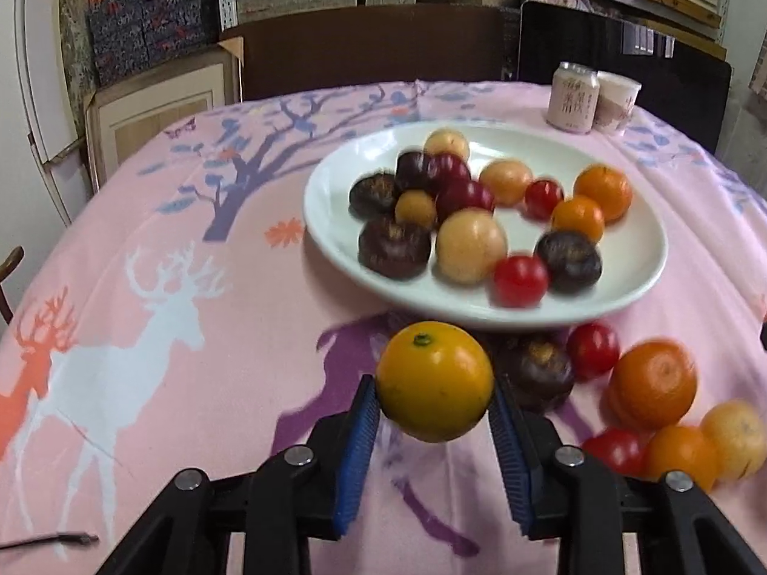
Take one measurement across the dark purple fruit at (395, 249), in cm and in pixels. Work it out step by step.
True size ≈ 4.2 cm
Edges: (358, 241), (430, 257)
Apparent size = sqrt((430 - 358)^2 + (257 - 241)^2) = 74 px
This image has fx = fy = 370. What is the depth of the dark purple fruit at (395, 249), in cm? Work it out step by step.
Depth = focal length * true size / apparent size = 370 * 4.2 / 74 = 21.0 cm
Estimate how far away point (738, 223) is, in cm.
29.3
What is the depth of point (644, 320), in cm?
21.1
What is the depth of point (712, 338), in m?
0.197
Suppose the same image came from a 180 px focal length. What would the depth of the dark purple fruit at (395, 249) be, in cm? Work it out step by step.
Depth = focal length * true size / apparent size = 180 * 4.2 / 74 = 10.2 cm
